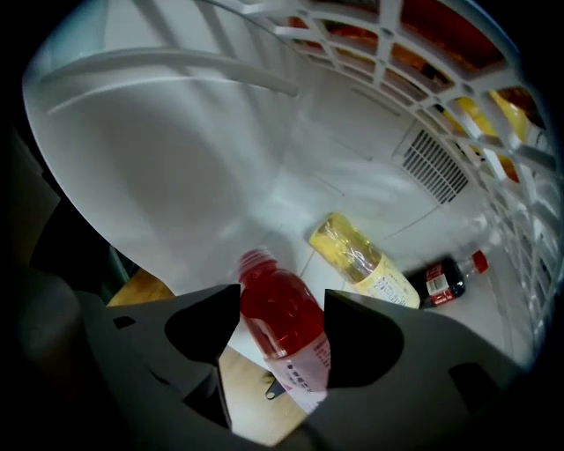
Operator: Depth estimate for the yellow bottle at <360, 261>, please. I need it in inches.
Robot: 5.8 inches
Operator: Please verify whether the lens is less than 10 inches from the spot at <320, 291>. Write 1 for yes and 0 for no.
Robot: 1
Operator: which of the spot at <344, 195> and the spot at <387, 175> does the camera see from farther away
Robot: The spot at <344, 195>
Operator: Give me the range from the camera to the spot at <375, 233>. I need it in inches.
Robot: 7.0 inches
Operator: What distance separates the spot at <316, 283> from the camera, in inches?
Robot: 6.8 inches
